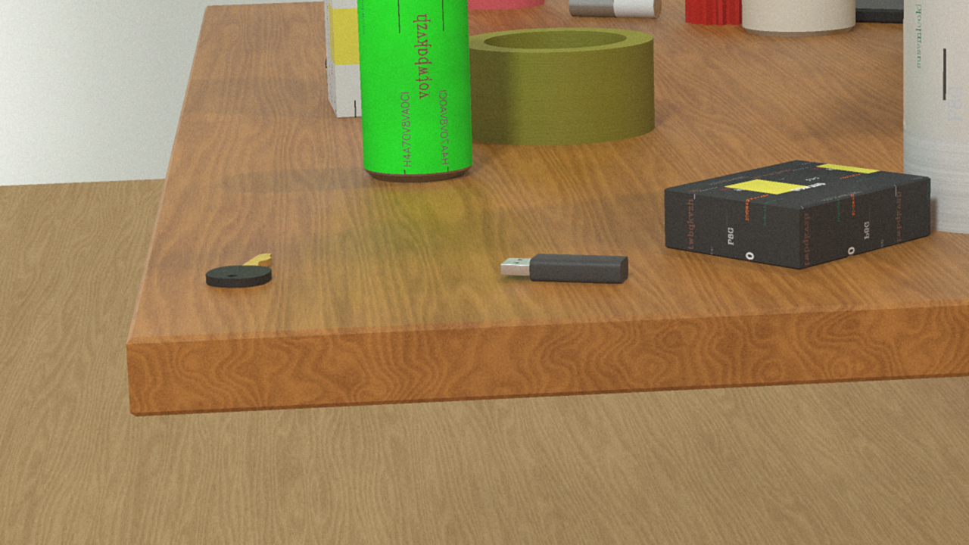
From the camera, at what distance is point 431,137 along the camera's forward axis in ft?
4.137

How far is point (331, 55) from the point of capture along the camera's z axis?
1490 millimetres

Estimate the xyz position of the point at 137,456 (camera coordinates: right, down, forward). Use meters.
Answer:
(-0.496, 0.263, 3.791)

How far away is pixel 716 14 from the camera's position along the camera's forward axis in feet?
6.049

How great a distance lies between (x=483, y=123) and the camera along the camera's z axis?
1.380 metres

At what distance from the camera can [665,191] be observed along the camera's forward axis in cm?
109.4

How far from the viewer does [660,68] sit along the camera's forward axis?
1636mm

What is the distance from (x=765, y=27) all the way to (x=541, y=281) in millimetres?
766

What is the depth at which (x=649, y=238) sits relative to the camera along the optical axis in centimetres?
112.0

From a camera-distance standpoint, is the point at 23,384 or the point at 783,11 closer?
the point at 783,11

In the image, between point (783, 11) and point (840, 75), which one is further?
point (783, 11)

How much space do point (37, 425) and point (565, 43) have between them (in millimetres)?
2649

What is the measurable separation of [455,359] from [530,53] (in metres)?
0.405

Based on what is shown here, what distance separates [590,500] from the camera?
11.531 feet

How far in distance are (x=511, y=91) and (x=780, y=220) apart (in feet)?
1.107

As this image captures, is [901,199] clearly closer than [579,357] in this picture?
No

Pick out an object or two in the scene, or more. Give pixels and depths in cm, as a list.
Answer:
- box (797,213): 104.5 cm

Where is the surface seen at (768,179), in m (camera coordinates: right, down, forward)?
(0.119, -0.039, 1.108)
